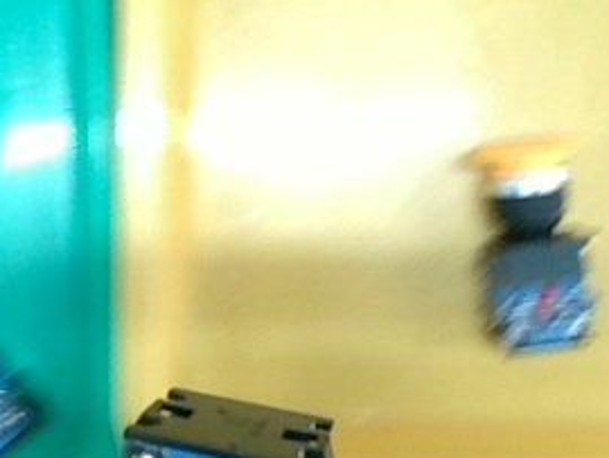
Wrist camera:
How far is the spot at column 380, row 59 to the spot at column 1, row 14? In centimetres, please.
approx. 14.8cm
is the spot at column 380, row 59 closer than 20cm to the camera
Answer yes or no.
no
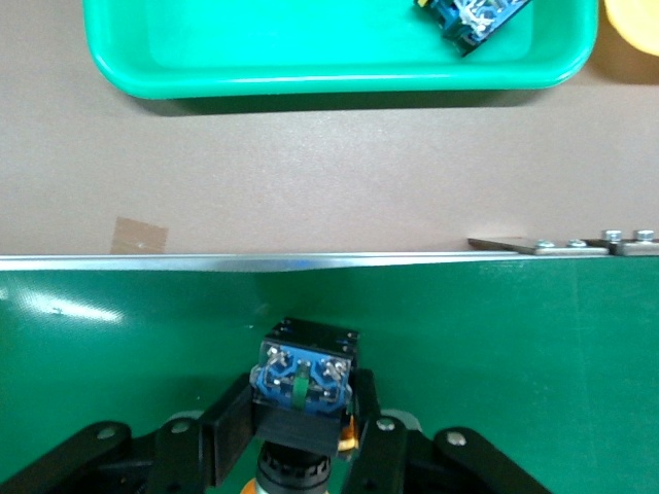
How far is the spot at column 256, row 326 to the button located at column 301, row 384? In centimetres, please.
approx. 3.6cm
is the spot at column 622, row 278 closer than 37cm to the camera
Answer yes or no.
yes
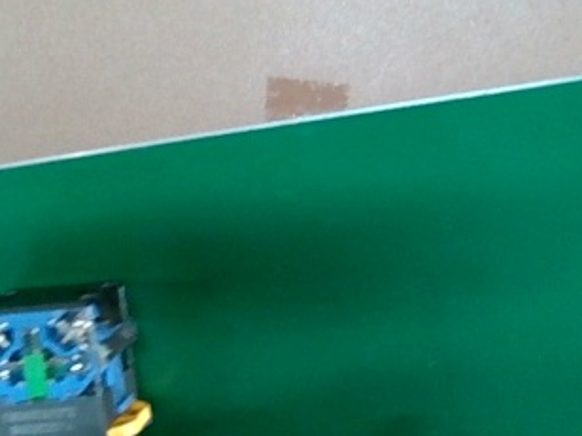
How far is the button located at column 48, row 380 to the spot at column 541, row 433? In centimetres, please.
approx. 13.3cm
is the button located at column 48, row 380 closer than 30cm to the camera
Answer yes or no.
yes
